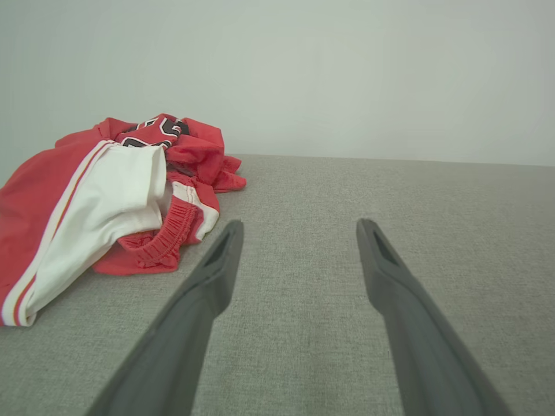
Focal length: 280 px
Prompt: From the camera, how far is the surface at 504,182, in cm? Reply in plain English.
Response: Somewhere near 35.9 centimeters.

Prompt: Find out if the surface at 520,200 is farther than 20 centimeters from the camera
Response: yes

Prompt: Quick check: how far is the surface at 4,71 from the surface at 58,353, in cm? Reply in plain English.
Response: The distance is about 72.9 centimeters.

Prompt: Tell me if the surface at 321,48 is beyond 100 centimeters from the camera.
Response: no

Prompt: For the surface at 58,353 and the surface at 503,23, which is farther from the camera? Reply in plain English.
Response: The surface at 503,23, I'd say.

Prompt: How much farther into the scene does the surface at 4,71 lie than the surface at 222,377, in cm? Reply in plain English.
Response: It's 44.5 centimeters deeper.

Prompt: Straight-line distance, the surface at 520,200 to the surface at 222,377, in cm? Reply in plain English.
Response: Close to 37.6 centimeters.

